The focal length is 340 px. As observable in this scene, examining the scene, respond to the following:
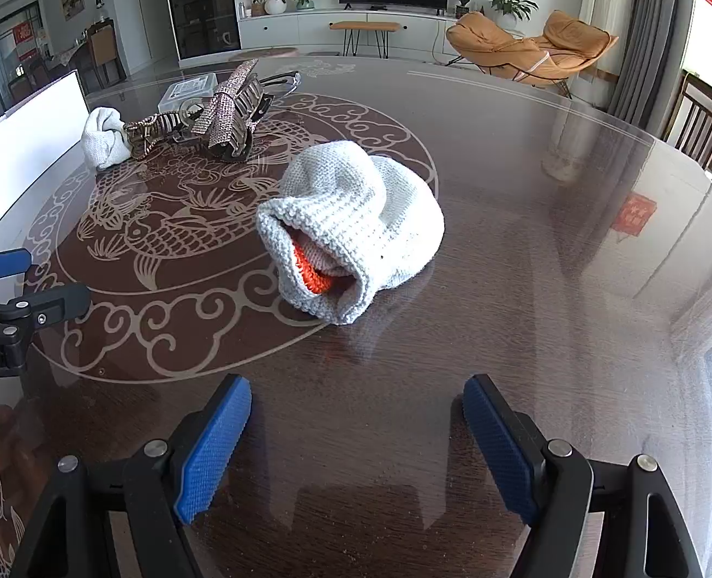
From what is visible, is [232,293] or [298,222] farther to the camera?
[232,293]

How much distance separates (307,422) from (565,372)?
112 millimetres

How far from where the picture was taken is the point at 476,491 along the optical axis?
9.8 cm

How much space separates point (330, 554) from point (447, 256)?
14.3 centimetres

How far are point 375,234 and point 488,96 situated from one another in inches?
13.01

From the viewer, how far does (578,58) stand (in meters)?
1.181

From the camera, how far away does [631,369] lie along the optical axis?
0.122 m

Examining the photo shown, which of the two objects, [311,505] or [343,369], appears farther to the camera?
[343,369]

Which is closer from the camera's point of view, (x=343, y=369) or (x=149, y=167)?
(x=343, y=369)

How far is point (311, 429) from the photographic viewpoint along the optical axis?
114 millimetres

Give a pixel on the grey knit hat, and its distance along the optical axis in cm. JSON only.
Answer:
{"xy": [353, 234], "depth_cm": 11.4}

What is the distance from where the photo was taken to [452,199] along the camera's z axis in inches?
7.71

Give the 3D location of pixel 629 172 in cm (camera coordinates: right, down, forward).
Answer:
(28.2, -12.1, 24.5)

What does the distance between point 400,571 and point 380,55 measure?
2.925 m

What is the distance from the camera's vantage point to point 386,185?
0.436 ft

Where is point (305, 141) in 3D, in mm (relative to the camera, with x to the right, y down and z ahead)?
(-40, -116, 244)

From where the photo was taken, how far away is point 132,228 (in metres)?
0.187

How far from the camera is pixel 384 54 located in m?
2.207
